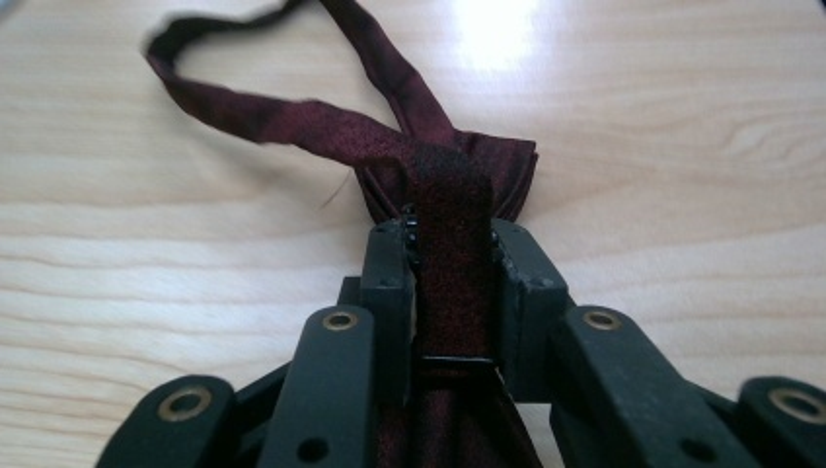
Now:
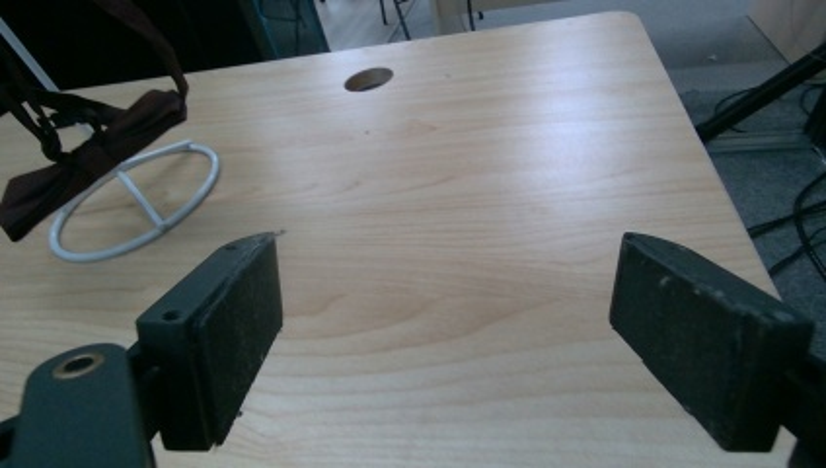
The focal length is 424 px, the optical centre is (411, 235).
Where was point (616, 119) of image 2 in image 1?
out of view
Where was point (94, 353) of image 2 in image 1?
on the gripper
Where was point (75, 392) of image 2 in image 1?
on the gripper
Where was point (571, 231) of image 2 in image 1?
[635, 84]
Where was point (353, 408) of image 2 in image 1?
hidden
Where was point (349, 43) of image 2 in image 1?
out of view
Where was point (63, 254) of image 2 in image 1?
out of view
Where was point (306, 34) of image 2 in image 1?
out of view
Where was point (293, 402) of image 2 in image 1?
[230, 348]
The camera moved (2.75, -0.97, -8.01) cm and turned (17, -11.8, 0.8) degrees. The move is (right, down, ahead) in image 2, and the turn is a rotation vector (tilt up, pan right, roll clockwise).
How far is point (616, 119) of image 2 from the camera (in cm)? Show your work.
In image 1: out of view, so can't triangulate
Depth by eye ≈ 28.2 cm
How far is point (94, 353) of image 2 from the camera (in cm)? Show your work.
In image 1: it moves with the camera, so can't triangulate
Depth by eye ≈ 6.3 cm
